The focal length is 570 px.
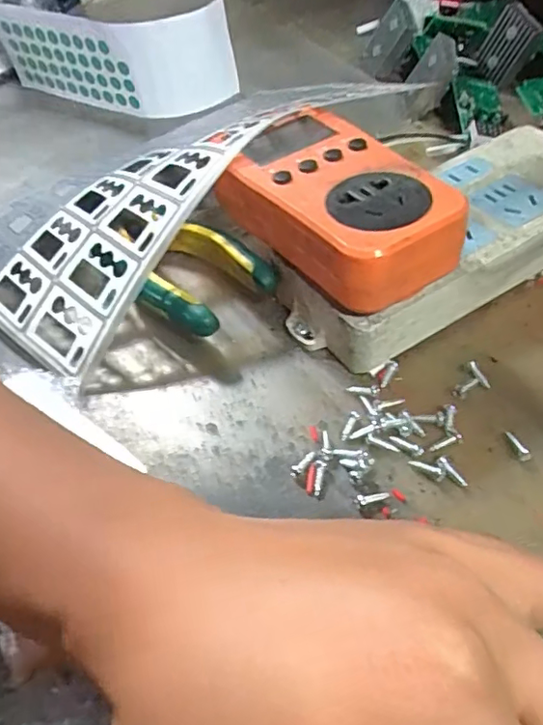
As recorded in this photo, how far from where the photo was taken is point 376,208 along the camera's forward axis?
22.3 centimetres

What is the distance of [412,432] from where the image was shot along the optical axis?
0.764 ft

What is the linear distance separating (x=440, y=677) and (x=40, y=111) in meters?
0.524

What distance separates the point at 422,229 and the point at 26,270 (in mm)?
197

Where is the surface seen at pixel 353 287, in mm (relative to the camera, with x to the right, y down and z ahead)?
(31, -29, 217)

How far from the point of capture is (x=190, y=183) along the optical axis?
26.1 cm

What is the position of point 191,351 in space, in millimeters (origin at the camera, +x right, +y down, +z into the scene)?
(-39, -5, 277)

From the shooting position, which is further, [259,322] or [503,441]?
[259,322]

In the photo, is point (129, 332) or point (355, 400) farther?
point (129, 332)

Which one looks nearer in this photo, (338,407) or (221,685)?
(221,685)

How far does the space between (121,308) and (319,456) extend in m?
0.113

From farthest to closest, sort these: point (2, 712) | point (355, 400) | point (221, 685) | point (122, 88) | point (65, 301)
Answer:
point (122, 88) > point (65, 301) > point (355, 400) > point (2, 712) > point (221, 685)

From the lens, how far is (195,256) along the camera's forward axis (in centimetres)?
31.5

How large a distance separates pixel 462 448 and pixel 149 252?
161 mm

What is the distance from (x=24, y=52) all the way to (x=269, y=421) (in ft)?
1.301

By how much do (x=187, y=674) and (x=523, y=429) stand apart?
17.5 cm

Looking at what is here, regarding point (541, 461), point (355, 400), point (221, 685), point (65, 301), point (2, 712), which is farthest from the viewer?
point (65, 301)

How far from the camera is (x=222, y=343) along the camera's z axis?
27.9 centimetres

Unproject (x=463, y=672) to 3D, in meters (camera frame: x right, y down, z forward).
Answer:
(0.033, 0.053, 0.098)

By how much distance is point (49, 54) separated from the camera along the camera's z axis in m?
0.433

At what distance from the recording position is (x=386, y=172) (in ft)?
0.784

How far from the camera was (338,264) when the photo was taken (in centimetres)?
21.6

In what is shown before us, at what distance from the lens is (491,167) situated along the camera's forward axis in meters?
0.295
